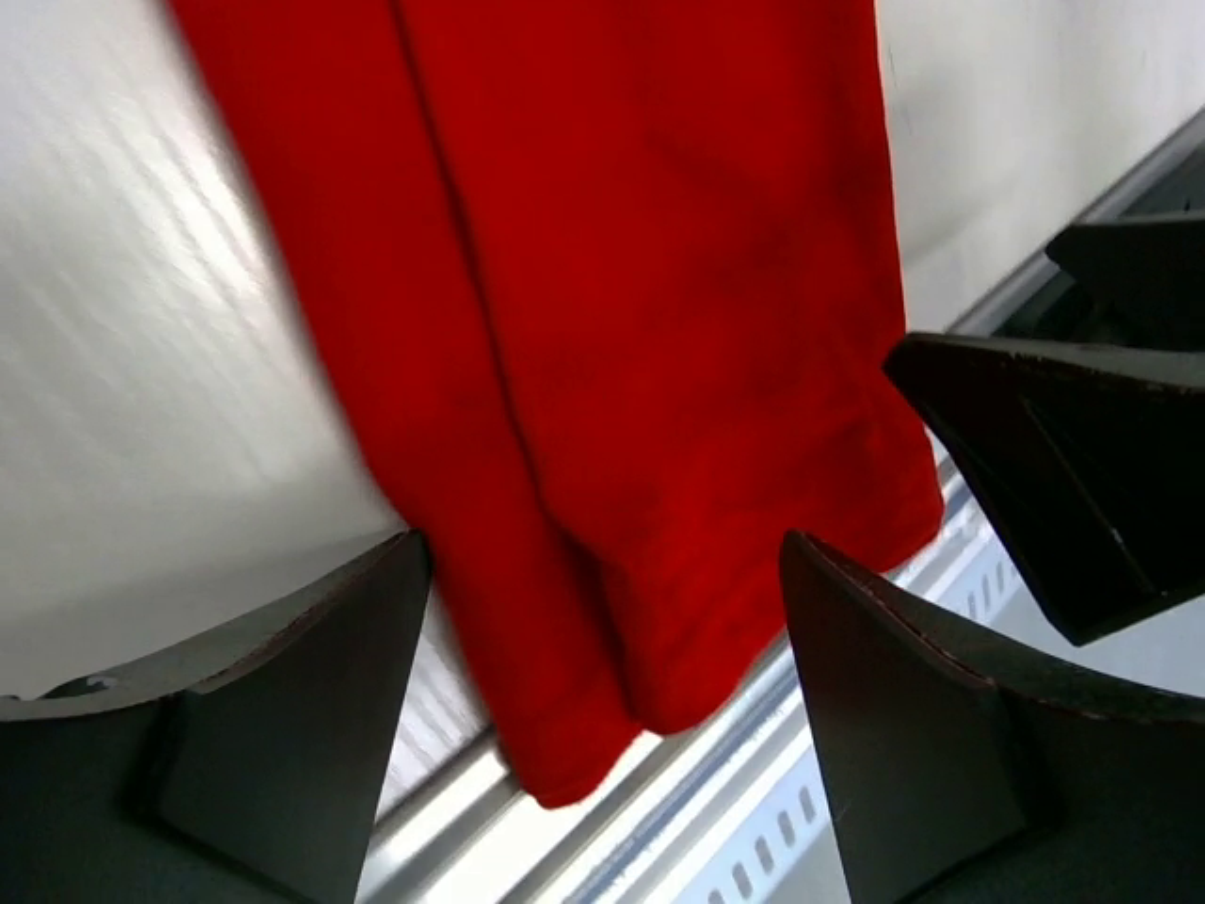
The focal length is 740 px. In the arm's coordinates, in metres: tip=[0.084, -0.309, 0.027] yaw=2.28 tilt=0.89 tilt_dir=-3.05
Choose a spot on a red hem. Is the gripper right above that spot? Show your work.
Red hem: at (622, 565)
Where the gripper would land: (532, 516)
Offset right in the picture ≈ 0.020 m
Offset up in the picture ≈ -0.013 m
Picture right, in the arm's axes = (cos(yaw), sin(yaw)) = (cos(2.28), sin(2.28)) = (-0.651, 0.759)
Picture up, in the arm's axes = (-sin(yaw), cos(yaw)) = (-0.759, -0.651)
Move = offset right * picture right + offset up * picture up = 0.020 * (-0.651, 0.759) + (-0.013) * (-0.759, -0.651) = (-0.003, 0.024) m
Target = tip + move = (0.084, -0.309) + (-0.003, 0.024) = (0.081, -0.285) m
Distance to move = sqrt((-0.003)^2 + 0.024^2) = 0.024 m
Lined up (within 0.02 m)? 0.024 >= 0.02, so no
